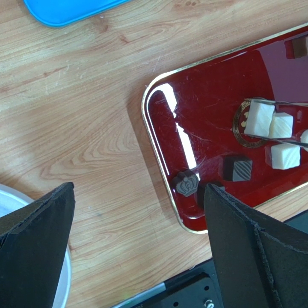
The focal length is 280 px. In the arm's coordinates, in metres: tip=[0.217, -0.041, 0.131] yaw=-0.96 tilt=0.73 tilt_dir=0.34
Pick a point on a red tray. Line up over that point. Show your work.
Red tray: at (209, 96)
Going straight down, the gripper lands at: (109, 153)
Error right in the image ≈ 0.101 m
Error up in the image ≈ 0.056 m
Image right, in the arm's axes = (cos(yaw), sin(yaw)) = (cos(-0.96), sin(-0.96)) = (0.574, -0.819)
Image up, in the arm's axes = (-sin(yaw), cos(yaw)) = (0.819, 0.574)
Move = error right × image right + error up × image up = 0.101 × (0.574, -0.819) + 0.056 × (0.819, 0.574) = (0.104, -0.051) m
Goal = tip + move = (0.217, -0.041) + (0.104, -0.051) = (0.321, -0.092) m
Distance to move = √(0.104² + (-0.051)²) = 0.116 m
Lined up to begin with (within 0.02 m)? 0.116 ≥ 0.02, so no
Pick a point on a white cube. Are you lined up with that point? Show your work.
White cube: at (259, 119)
Going straight down, the gripper lands at: (109, 153)
Error right in the image ≈ 0.153 m
Error up in the image ≈ 0.033 m
Image right, in the arm's axes = (cos(yaw), sin(yaw)) = (cos(-0.96), sin(-0.96)) = (0.574, -0.819)
Image up, in the arm's axes = (-sin(yaw), cos(yaw)) = (0.819, 0.574)
Move = error right × image right + error up × image up = 0.153 × (0.574, -0.819) + 0.033 × (0.819, 0.574) = (0.115, -0.106) m
Goal = tip + move = (0.217, -0.041) + (0.115, -0.106) = (0.332, -0.147) m
Distance to move = √(0.115² + (-0.106)²) = 0.156 m
Lined up (within 0.02 m)? 0.156 ≥ 0.02, so no
